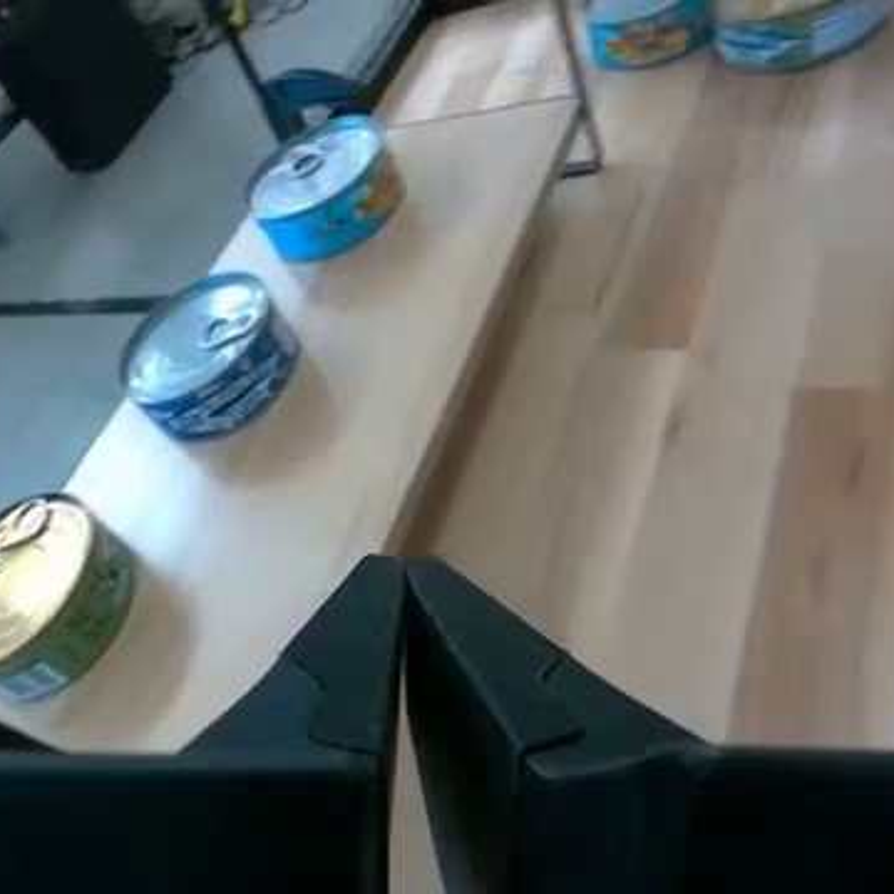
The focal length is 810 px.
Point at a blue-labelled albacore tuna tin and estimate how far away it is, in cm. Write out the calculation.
Location: (214, 348)
Endpoints: (136, 403), (281, 318)
Size in pixels = √((281 - 136)² + (403 - 318)²) = 168 px
Actual size ≈ 7.9 cm
Distance from the camera = focal length · actual size / size in pixels = 810 · 7.9 / 168 = 38.1 cm
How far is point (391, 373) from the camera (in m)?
0.36
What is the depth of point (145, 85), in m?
3.42
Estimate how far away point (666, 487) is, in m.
0.31
